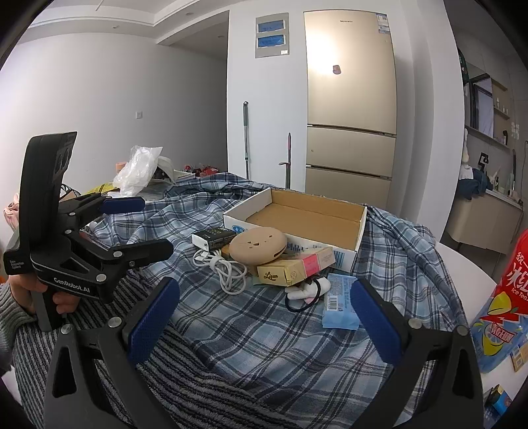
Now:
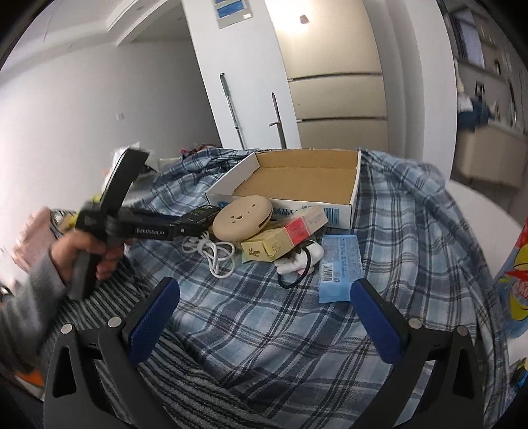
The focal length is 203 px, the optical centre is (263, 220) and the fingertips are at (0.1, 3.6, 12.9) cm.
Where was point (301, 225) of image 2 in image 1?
[315, 261]
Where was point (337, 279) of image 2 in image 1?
[340, 309]
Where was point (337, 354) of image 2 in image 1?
[337, 369]
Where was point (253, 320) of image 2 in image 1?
[262, 335]
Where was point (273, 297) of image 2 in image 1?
[280, 318]
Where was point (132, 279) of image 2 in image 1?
[138, 277]
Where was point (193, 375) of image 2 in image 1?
[205, 377]
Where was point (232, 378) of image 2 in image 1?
[242, 384]
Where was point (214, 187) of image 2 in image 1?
[232, 211]
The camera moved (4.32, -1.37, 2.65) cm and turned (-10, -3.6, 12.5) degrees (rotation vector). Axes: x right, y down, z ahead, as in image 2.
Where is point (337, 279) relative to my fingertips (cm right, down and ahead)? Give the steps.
Same point in image 1: (340, 309)
Lens distortion: too large to triangulate
Depth by eye ≈ 17.0 cm
Right of the camera ≈ 6.7 cm
Down from the camera ≈ 5.4 cm
From the fingertips = (right, down, depth) - fingertips = (6.7, 5.4, 17.0) - (0.1, 3.6, 12.9) = (6.6, 1.8, 4.1) cm
Between the fingers? no
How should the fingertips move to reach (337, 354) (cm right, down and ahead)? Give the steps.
Same point in image 1: (337, 369)
Lens distortion: too large to triangulate
Depth by eye ≈ 12.5 cm
Right of the camera ≈ 5.8 cm
Down from the camera ≈ 10.4 cm
From the fingertips = (right, down, depth) - fingertips = (5.8, 10.4, 12.5) - (0.1, 3.6, 12.9) = (5.7, 6.8, -0.4) cm
Between the fingers? no
